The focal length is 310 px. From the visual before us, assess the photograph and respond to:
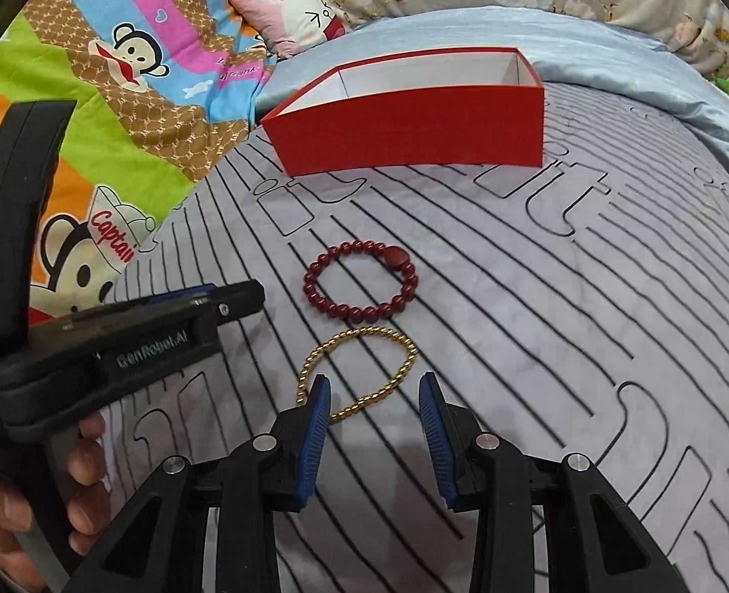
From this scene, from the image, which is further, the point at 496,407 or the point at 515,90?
the point at 515,90

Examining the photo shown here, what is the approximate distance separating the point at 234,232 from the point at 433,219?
0.544ft

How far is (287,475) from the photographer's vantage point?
0.067 metres

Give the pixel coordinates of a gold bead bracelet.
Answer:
[357, 371]

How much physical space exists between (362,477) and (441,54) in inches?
15.70

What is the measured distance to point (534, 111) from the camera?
0.512 ft

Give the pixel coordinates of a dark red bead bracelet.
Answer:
(359, 282)

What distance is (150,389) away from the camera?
0.573ft

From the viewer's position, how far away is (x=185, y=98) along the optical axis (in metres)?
0.423

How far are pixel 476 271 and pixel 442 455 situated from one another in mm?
106

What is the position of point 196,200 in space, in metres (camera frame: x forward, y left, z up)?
(0.315, 0.198, 0.114)

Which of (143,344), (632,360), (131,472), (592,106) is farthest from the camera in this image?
(592,106)

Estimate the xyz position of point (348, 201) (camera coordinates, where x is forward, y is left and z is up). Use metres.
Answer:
(0.223, 0.012, 0.070)

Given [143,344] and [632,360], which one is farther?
[632,360]

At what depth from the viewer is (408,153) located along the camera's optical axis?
0.222 meters

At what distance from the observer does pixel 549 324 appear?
0.127m

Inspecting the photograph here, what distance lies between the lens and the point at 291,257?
8.10 inches

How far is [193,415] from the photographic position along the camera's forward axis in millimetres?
154

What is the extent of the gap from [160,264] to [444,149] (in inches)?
10.96
